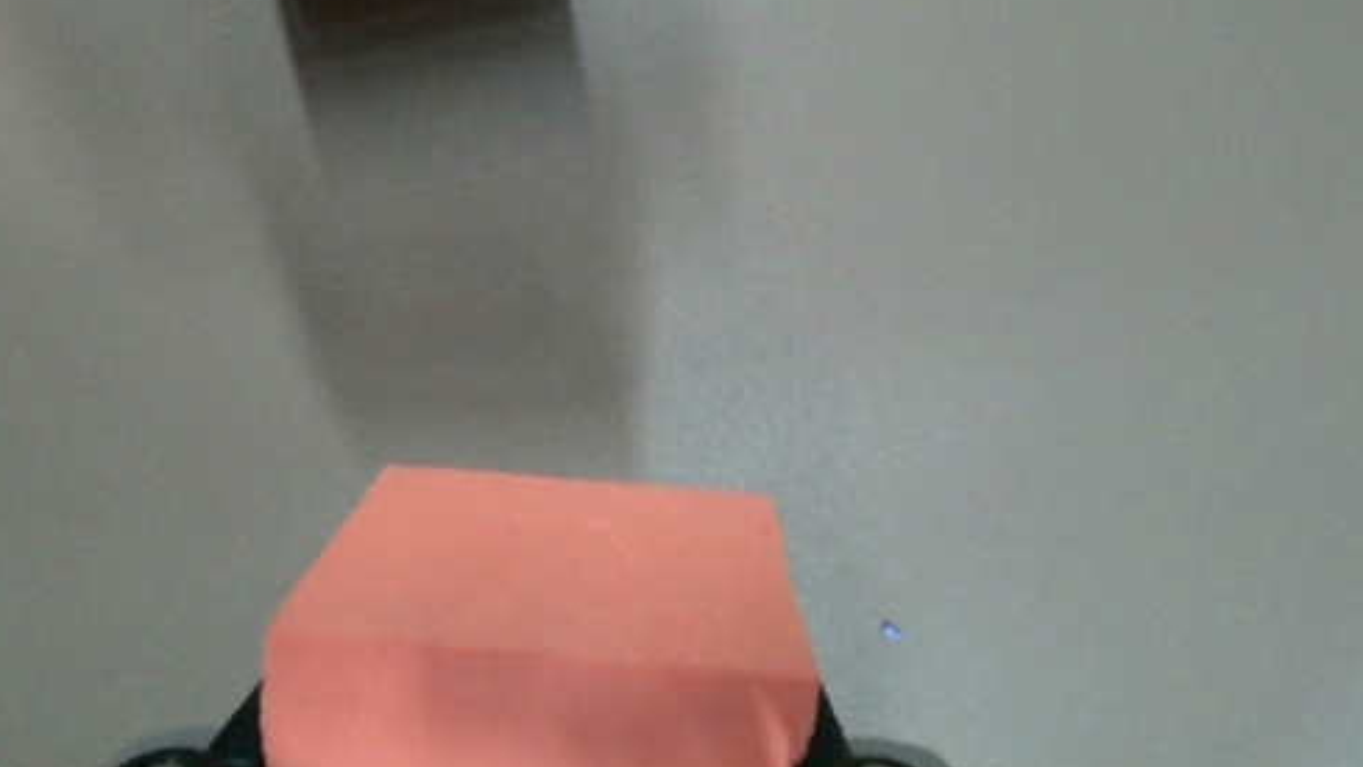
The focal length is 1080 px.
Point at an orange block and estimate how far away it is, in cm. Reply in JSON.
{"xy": [539, 687], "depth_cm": 11.6}
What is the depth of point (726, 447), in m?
0.255
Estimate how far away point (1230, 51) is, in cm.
24.3
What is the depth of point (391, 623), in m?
0.119
